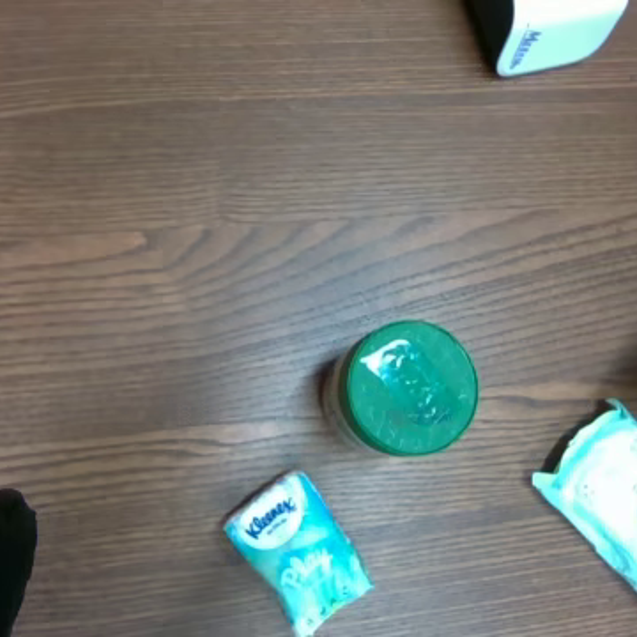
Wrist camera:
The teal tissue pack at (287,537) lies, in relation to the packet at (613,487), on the left side of it in the image.
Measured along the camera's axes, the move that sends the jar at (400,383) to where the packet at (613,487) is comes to 13 centimeters to the right, 7 centimeters down and 7 centimeters forward.
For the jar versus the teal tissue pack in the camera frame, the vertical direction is up.
